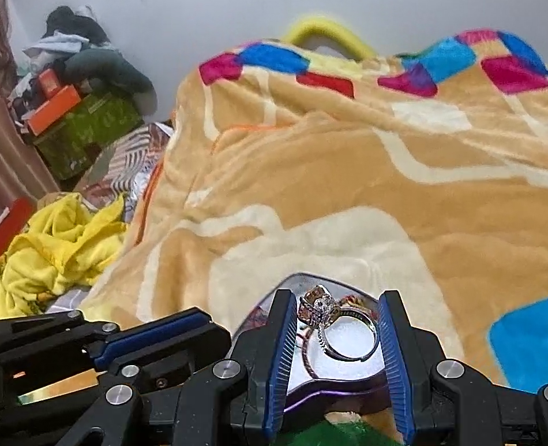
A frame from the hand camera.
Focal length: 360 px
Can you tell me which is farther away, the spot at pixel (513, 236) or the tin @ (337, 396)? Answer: spot at pixel (513, 236)
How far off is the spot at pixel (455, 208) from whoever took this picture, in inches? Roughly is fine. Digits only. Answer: 10
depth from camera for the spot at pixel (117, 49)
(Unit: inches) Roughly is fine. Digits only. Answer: 62
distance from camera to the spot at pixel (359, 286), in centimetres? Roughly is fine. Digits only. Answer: 24
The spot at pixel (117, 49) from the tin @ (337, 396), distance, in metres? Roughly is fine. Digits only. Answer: 1.91
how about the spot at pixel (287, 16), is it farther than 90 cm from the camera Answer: Yep.
